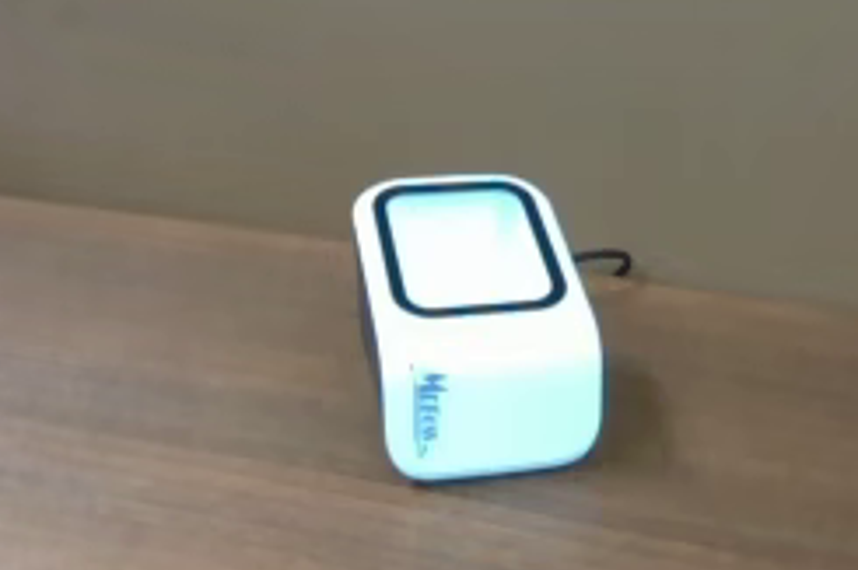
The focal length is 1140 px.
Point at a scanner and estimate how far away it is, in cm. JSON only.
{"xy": [471, 330], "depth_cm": 44.6}
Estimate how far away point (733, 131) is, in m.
0.60
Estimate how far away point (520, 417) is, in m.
0.45
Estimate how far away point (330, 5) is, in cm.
62.5
